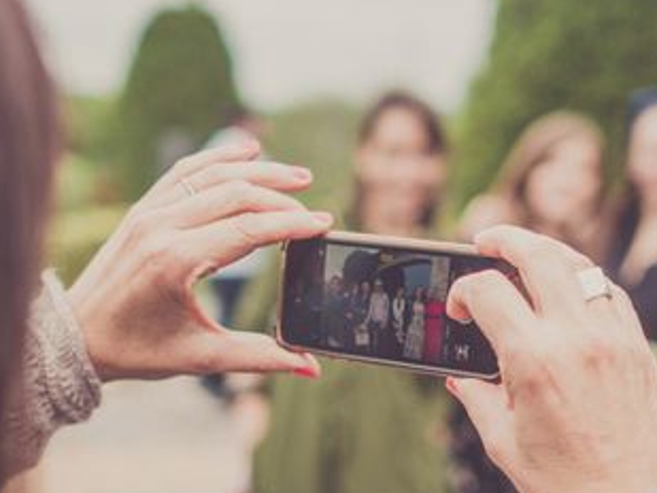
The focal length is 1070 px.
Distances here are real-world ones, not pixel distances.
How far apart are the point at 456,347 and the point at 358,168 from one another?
2.01 m

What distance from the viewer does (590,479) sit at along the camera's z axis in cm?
85

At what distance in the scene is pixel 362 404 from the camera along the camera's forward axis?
9.11 ft

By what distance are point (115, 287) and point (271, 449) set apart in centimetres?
165

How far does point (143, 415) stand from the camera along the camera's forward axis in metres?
8.48

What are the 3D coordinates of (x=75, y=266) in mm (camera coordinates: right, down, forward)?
(-2747, 229, 11748)

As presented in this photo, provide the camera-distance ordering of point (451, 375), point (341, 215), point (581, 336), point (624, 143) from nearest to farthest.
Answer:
point (581, 336), point (451, 375), point (341, 215), point (624, 143)

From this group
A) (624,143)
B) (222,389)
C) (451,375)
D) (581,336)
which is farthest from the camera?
(222,389)

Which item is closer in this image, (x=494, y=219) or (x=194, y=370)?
(x=194, y=370)

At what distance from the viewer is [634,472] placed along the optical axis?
32.9 inches

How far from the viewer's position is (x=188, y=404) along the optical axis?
8933 millimetres

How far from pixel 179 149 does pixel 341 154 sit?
18.3ft

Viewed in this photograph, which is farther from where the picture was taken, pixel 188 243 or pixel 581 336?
pixel 188 243

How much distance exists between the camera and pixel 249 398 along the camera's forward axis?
302cm

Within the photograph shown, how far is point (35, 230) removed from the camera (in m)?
0.67

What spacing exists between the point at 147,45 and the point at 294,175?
700 inches

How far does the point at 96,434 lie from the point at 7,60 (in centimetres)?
745

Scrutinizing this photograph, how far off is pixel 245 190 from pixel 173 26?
58.0 feet

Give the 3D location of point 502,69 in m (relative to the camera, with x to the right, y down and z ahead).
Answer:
(1.04, -1.06, 6.41)

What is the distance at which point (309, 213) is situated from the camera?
3.83ft

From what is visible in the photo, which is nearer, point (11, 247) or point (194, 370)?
point (11, 247)

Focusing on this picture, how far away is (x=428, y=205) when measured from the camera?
315 cm

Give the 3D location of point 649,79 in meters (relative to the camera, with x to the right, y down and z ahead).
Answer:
(1.74, -0.90, 5.77)
